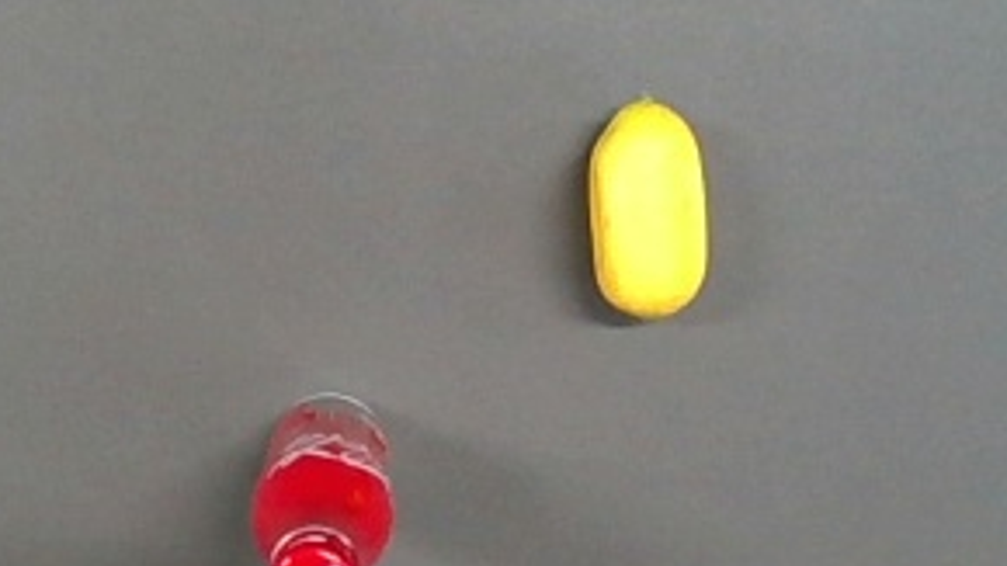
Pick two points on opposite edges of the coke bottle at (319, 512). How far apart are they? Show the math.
True size ≈ 5.1 cm
Endpoints: (251, 512), (394, 512)
Size in the image = 394 − 251 = 143 px
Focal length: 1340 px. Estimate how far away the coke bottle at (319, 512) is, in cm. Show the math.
Depth = focal length × true size ÷ size in the image = 1340 × 5.1 ÷ 143 = 47.8 cm
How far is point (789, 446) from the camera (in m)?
0.592
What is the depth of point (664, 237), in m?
0.532
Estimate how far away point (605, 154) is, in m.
0.536
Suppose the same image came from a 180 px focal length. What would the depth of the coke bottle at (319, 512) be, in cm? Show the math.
Depth = focal length × true size ÷ size in the image = 180 × 5.1 ÷ 143 = 6.4 cm
